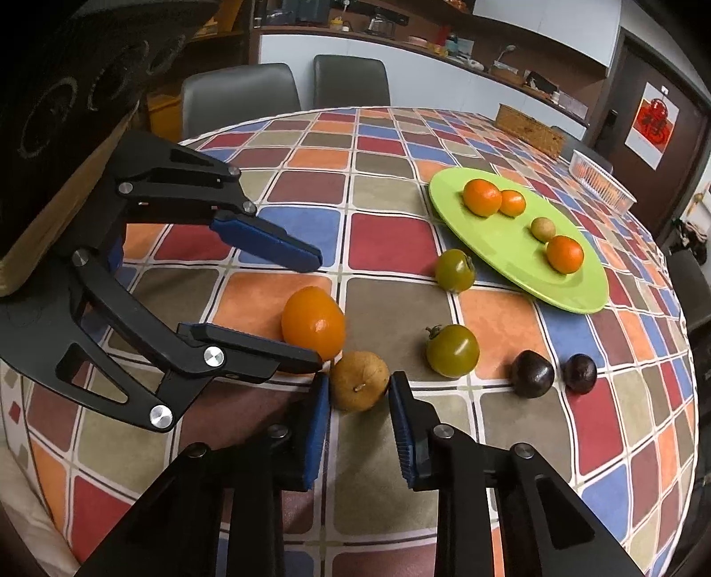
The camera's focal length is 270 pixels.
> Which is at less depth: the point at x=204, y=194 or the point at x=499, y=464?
the point at x=499, y=464
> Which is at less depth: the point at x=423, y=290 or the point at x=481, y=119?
the point at x=423, y=290
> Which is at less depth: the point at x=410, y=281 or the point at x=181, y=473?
the point at x=181, y=473
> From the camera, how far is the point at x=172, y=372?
7.2 cm
